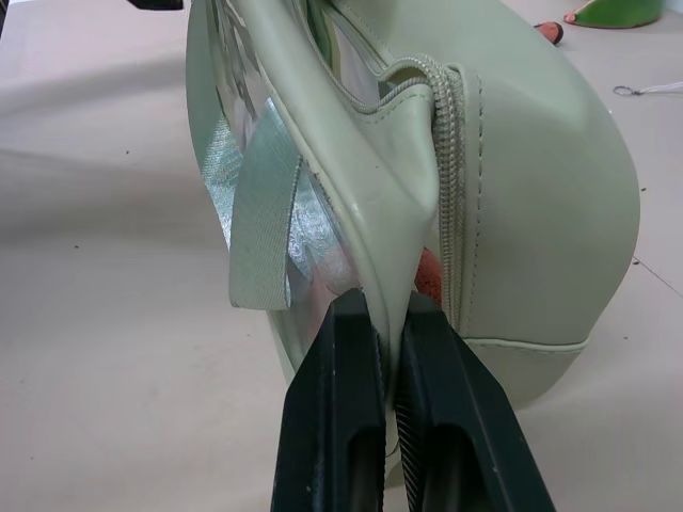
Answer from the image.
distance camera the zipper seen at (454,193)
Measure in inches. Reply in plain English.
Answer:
In camera coordinates, the zipper seen at (454,193) has a depth of 3.5 inches.
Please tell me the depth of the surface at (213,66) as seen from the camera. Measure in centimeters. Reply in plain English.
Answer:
The surface at (213,66) is at a depth of 18.8 centimeters.
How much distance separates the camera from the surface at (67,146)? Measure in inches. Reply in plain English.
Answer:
The distance between the lens and the surface at (67,146) is 13.3 inches.
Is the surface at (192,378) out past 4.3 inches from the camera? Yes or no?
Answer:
yes
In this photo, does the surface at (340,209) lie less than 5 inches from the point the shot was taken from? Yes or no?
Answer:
yes
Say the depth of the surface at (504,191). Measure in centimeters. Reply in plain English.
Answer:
Measured from the camera, the surface at (504,191) is 9.2 centimeters away.
